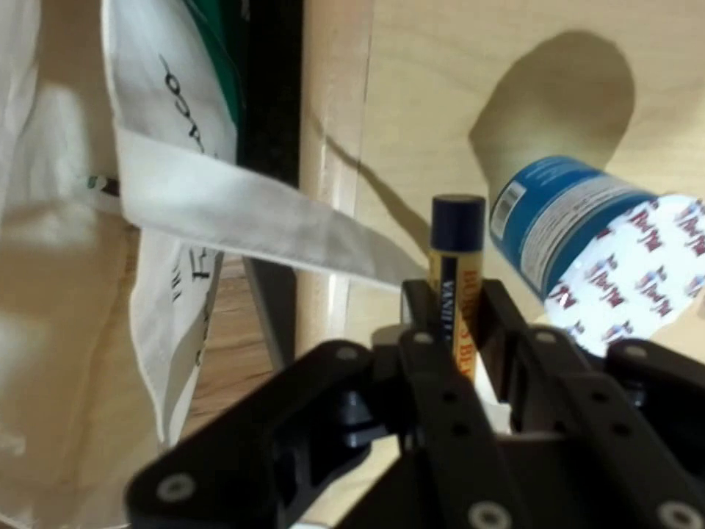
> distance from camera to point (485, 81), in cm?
27.0 centimeters, roughly.
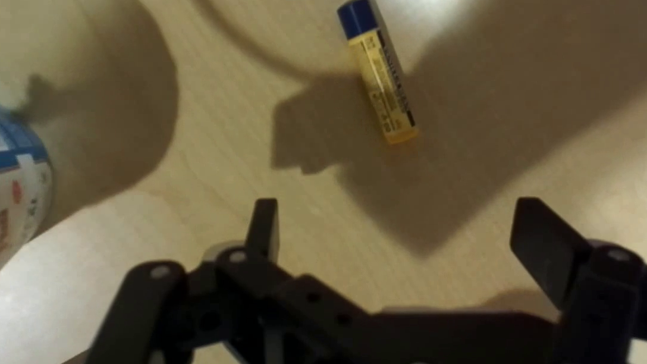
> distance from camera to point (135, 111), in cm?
18.8 centimeters, roughly.
